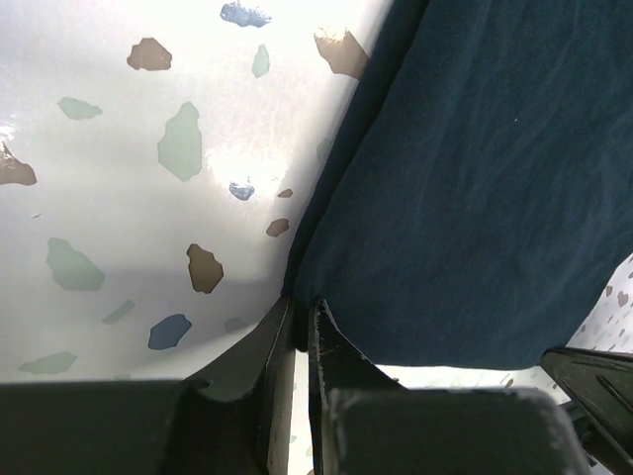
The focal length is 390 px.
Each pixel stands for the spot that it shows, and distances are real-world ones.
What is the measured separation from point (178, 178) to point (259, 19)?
1.93 inches

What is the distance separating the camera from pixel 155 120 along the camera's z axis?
0.333 ft

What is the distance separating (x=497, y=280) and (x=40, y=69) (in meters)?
0.21

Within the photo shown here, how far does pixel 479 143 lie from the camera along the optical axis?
15.9 centimetres

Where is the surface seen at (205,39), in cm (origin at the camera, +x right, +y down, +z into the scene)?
(-3.0, -5.2, 9.9)

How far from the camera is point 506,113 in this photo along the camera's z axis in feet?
0.52

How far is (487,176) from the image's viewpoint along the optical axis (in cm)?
17.1

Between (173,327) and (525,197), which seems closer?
(173,327)

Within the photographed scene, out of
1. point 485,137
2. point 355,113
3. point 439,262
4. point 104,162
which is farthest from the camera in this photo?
point 439,262

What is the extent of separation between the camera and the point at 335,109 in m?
0.12

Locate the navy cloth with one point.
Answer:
[475,197]

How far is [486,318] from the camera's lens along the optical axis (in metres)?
0.22

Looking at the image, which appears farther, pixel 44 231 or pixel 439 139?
pixel 439 139

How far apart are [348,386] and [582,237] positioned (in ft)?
0.76

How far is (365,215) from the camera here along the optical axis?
144mm

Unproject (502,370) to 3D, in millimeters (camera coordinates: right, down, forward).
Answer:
(128, 93, 273)

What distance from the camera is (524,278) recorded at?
0.734 ft

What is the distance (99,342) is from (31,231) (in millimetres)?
42
